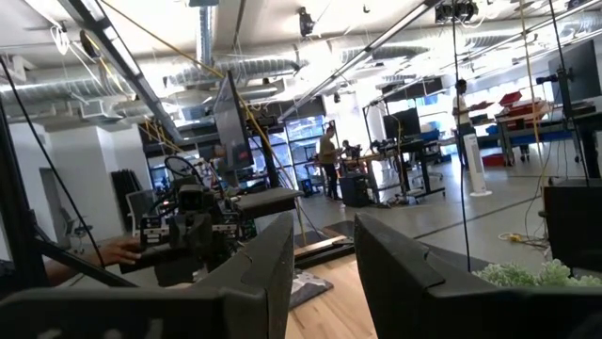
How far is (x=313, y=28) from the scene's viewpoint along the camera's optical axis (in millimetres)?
4101

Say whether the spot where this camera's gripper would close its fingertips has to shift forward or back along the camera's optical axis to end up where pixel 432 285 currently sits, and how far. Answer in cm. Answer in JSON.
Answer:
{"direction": "back", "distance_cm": 4.9}

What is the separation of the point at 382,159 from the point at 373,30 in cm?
191.2

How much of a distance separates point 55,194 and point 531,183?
292.85 inches

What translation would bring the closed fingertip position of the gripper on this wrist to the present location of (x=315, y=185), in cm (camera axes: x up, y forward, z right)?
(-23.1, 541.2, 30.2)

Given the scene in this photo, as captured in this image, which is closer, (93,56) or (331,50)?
(93,56)

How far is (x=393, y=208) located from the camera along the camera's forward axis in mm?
4419

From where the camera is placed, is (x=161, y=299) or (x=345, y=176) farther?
(x=345, y=176)

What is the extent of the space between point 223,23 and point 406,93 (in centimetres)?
339.4

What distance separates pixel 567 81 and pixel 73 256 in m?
3.234

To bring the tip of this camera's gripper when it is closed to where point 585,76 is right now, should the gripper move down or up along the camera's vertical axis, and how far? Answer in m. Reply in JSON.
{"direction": "up", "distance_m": 0.718}

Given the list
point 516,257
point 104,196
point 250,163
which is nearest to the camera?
point 250,163

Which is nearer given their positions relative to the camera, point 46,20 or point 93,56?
point 46,20

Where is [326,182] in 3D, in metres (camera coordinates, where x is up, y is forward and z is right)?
(-0.199, 5.520, 0.516)

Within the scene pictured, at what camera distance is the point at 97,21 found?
2.048 meters

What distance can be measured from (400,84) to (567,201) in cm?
410.0

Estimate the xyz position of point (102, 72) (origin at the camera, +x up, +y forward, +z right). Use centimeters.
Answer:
(120.7, 371.1, -240.1)

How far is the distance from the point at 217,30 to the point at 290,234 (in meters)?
4.249

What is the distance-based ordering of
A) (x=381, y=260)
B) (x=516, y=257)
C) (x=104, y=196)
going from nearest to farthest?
(x=381, y=260)
(x=516, y=257)
(x=104, y=196)

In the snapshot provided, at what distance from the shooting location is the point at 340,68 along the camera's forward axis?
478.8 centimetres

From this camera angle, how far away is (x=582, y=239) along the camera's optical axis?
1.816 m

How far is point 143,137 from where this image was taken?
17.124ft

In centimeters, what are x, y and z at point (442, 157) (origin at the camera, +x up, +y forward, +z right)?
(22.7, 512.0, 243.5)

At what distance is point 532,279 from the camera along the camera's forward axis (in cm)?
28.0

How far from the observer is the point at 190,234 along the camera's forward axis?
0.535 meters

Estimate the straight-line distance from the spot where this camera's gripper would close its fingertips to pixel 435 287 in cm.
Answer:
5.2

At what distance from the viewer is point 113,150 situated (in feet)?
16.924
